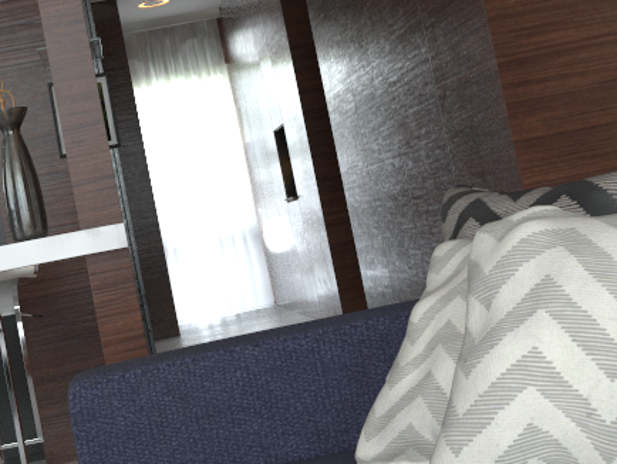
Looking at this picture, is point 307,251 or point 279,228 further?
point 279,228

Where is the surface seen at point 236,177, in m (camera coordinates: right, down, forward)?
(-0.61, -0.47, 10.64)

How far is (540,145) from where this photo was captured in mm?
3661

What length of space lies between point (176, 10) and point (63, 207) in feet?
19.9

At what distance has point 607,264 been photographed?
144cm

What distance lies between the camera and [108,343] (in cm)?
309

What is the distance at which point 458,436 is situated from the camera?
146 centimetres

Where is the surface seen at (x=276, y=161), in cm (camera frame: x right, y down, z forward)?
(-23, -49, 877)

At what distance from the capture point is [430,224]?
15.8 ft

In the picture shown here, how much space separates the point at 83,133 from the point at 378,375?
127 centimetres

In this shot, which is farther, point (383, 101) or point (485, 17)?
point (383, 101)

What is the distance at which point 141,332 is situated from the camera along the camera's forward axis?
310 cm

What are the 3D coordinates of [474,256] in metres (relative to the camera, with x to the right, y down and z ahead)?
(0.21, 0.03, 1.62)

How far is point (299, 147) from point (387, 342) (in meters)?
5.53

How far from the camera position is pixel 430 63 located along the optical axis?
434cm

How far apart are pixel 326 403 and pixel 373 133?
344 cm

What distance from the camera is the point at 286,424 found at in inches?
82.7

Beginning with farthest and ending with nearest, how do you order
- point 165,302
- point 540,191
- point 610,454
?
point 165,302, point 540,191, point 610,454

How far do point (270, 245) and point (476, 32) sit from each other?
21.2ft

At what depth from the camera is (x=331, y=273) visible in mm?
7347

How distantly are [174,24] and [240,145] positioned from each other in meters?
1.17

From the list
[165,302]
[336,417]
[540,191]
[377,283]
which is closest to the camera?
[540,191]
